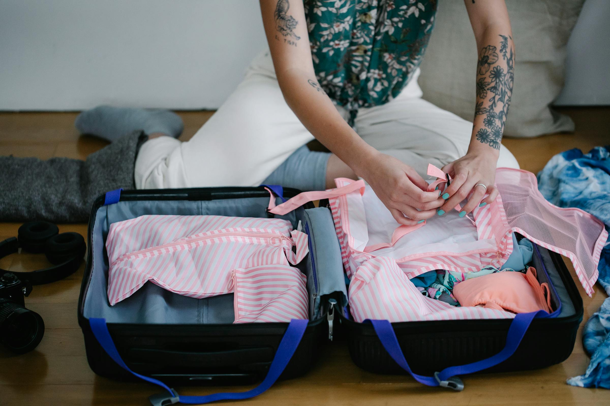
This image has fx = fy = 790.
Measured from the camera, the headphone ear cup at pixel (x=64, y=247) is 4.2 feet away.
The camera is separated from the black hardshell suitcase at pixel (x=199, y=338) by 3.4 feet.
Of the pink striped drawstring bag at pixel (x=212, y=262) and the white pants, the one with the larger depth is the white pants.
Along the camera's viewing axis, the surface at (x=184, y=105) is 6.1 feet out.
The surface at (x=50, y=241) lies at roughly 4.3 feet from the camera.
